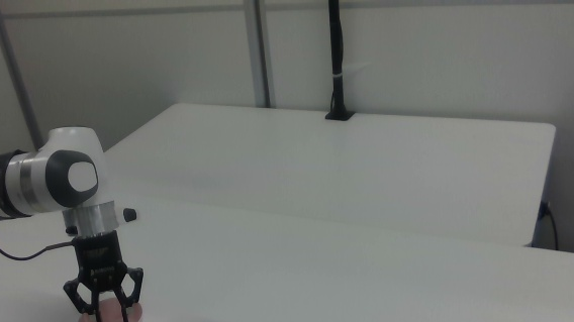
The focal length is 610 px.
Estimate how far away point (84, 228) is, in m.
1.014
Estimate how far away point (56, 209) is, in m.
0.943
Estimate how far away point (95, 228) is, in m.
1.018
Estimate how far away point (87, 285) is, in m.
1.062
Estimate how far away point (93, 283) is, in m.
1.055
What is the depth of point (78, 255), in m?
1.040
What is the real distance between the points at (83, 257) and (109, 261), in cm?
4.4
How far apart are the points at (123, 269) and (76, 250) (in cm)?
8.6
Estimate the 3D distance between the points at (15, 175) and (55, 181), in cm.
6.5
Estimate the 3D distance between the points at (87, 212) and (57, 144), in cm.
12.1
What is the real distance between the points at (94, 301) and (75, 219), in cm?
15.0
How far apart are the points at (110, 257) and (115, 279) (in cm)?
4.6
